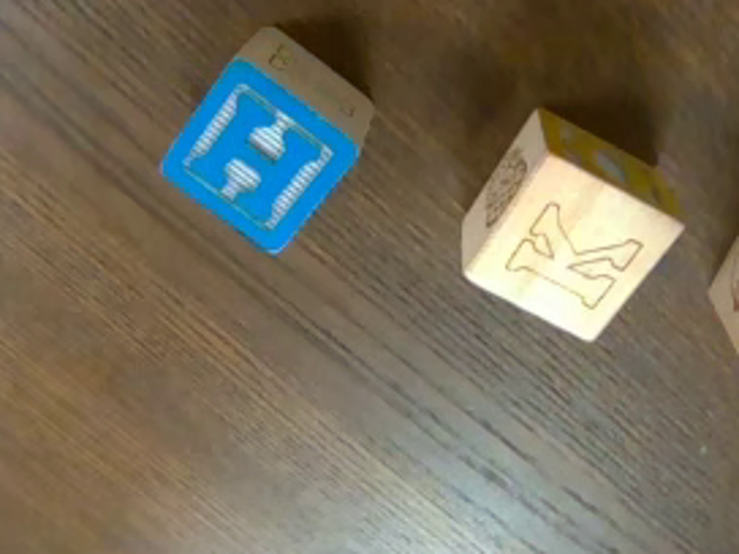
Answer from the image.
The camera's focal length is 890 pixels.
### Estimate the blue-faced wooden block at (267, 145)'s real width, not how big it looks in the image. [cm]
2.9cm

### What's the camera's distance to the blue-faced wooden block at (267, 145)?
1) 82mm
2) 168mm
2

